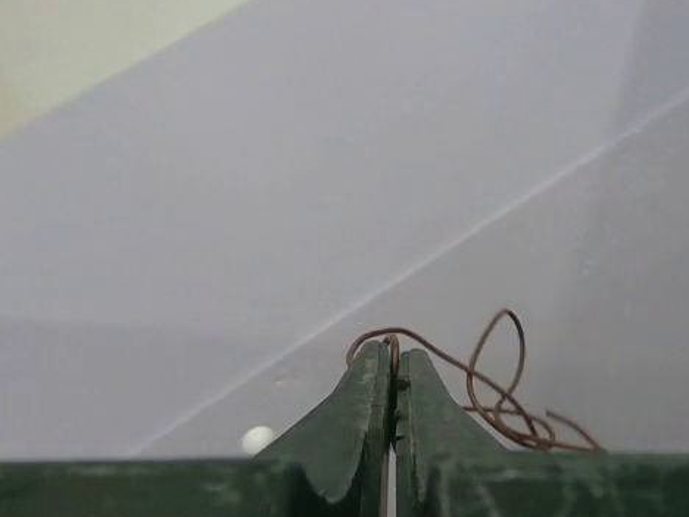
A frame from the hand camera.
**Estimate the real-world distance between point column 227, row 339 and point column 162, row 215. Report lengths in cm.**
14.7 centimeters

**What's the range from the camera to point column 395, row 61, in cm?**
70.1 centimeters

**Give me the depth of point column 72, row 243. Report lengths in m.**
0.656 meters

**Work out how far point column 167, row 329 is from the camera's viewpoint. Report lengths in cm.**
68.6 centimeters

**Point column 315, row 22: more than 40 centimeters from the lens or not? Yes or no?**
yes

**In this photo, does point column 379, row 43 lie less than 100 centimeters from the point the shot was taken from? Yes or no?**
yes

